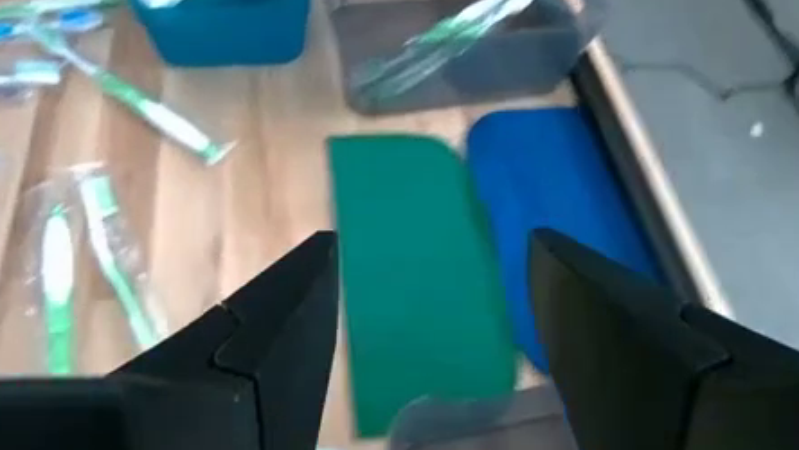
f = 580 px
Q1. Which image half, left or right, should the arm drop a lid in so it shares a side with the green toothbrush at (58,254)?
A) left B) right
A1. A

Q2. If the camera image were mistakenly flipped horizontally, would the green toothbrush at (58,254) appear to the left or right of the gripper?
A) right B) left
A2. A

